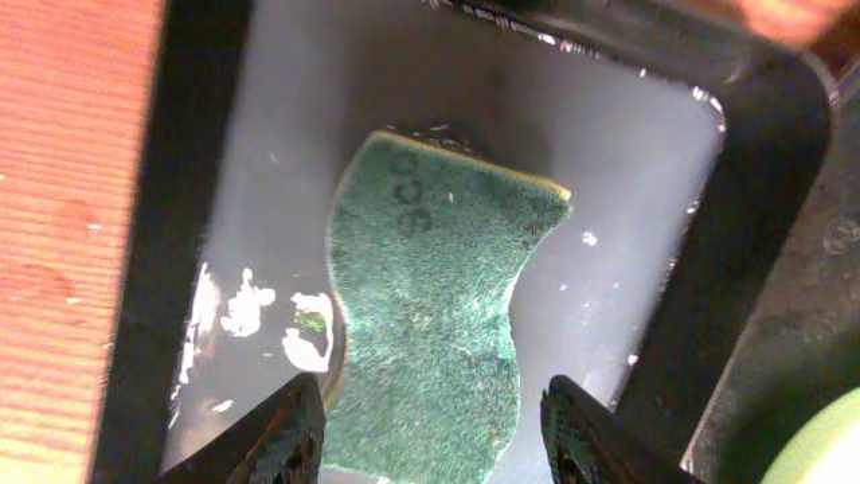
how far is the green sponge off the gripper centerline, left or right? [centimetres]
0.3 centimetres right or so.
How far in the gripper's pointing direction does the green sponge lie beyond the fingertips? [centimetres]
6.3 centimetres along the approach axis.
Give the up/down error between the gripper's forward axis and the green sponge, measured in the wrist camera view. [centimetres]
About 1.6 centimetres up.
